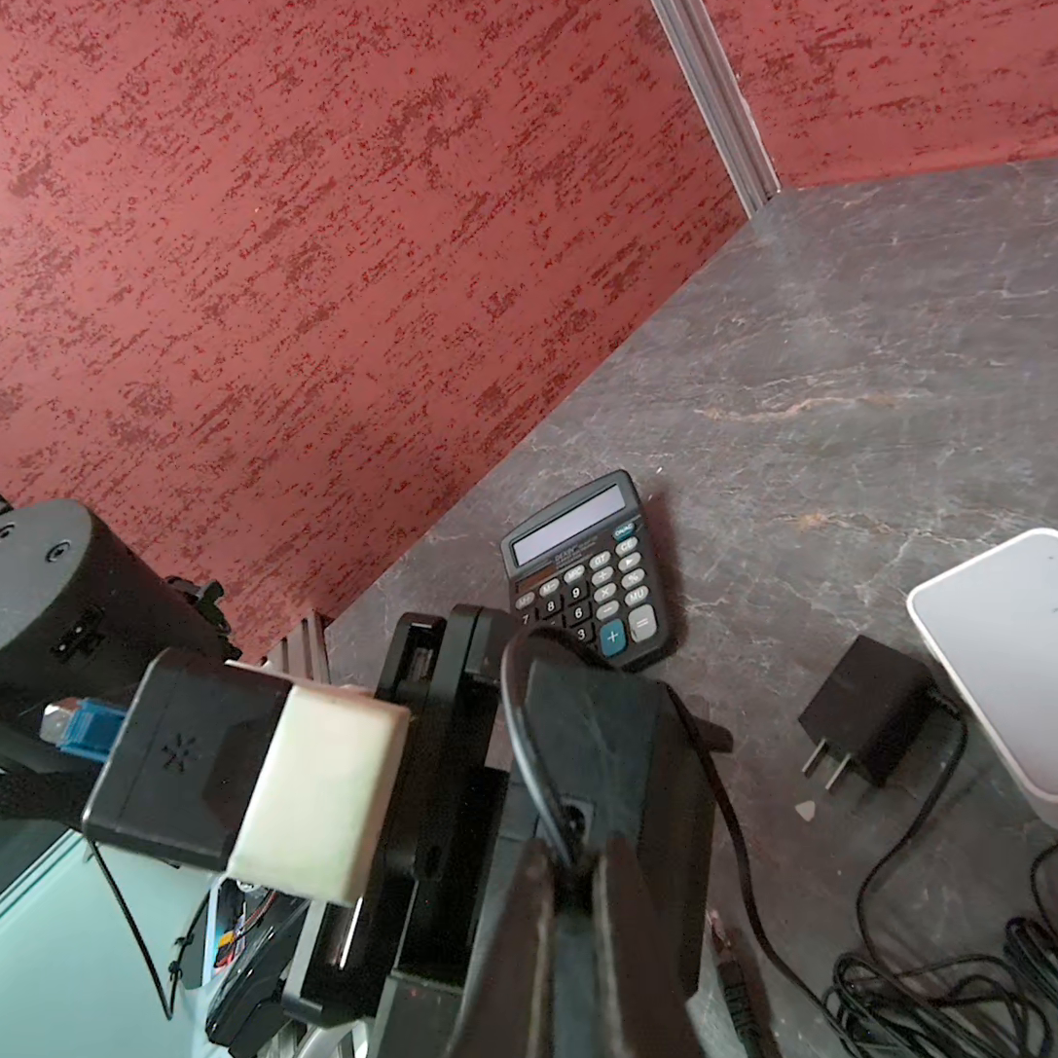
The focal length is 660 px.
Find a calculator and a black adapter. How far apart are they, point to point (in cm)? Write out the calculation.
Calculator: at (577, 553), depth ≈ 47.8 cm
Black adapter: at (862, 719), depth ≈ 27.6 cm
Gap across the image ≈ 12.6 cm
Depth gap = 47.8 - 27.6 = 20.2 cm
Distance = √(gap across the image² + depth gap²) = √(12.6² + 20.2²) = 23.8 cm
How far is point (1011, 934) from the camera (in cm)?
21.4
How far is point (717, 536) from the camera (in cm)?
44.5
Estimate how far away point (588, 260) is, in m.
0.779
